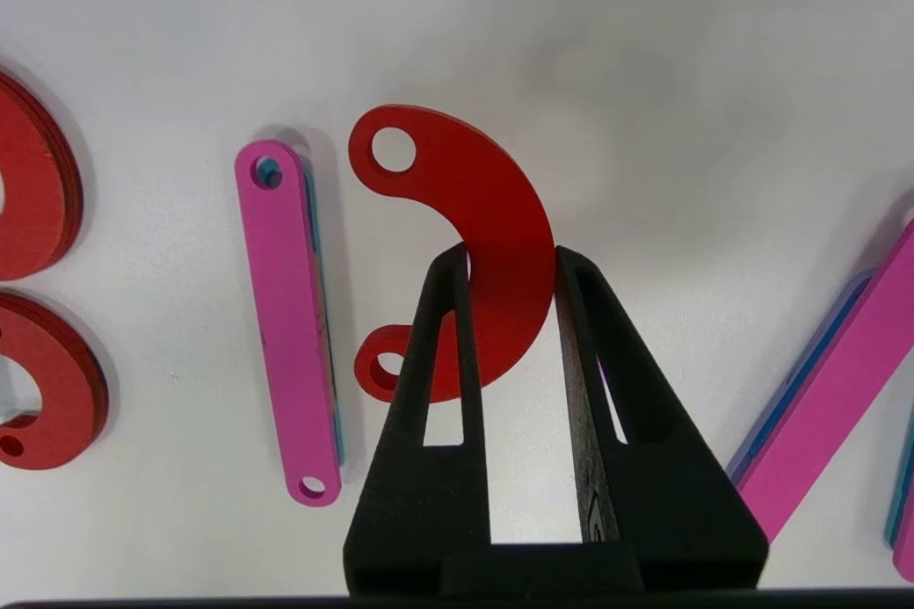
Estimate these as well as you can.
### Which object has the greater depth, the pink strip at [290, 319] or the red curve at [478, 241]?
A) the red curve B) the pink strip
B) the pink strip

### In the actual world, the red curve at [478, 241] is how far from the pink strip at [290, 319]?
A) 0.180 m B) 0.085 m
B) 0.085 m

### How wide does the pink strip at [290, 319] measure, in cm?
2.2 cm

